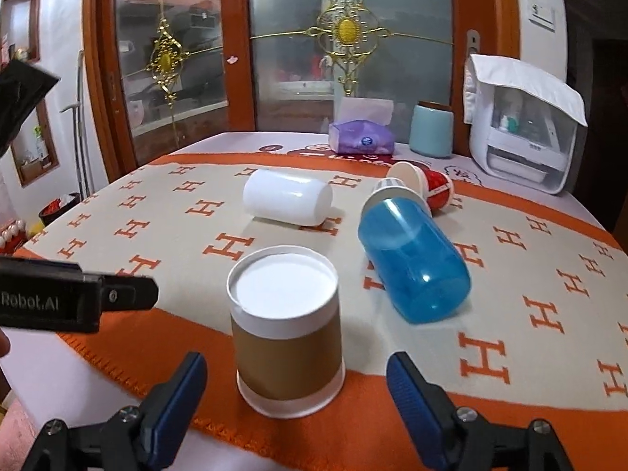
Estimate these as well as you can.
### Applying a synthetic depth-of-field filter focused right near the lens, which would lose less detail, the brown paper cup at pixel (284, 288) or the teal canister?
the brown paper cup

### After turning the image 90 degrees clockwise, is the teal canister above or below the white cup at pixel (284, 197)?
below

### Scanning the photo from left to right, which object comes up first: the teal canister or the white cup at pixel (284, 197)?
the white cup

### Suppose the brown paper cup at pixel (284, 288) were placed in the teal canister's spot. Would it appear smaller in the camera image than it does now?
yes

